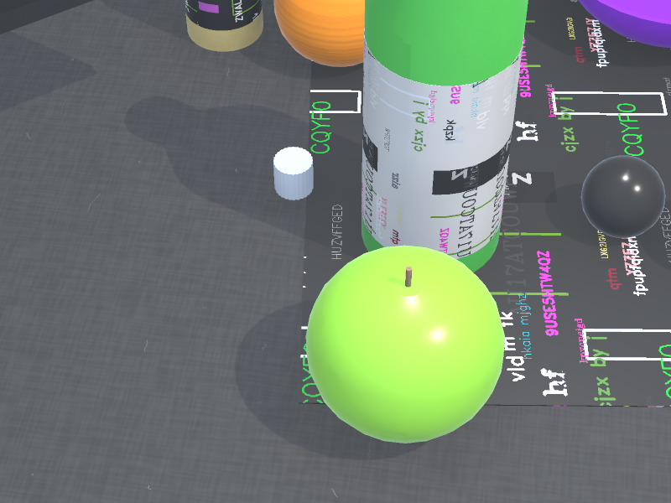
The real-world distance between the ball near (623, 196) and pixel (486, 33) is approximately 137 millimeters.
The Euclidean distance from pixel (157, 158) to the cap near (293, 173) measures 79 millimeters.
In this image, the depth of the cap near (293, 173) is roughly 697 millimeters.
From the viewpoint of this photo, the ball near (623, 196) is 664 millimeters away.
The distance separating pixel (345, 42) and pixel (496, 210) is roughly 139 millimeters.
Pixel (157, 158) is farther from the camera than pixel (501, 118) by 122 millimeters.
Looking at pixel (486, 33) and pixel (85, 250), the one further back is pixel (85, 250).
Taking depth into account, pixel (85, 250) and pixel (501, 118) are 216 millimeters apart.
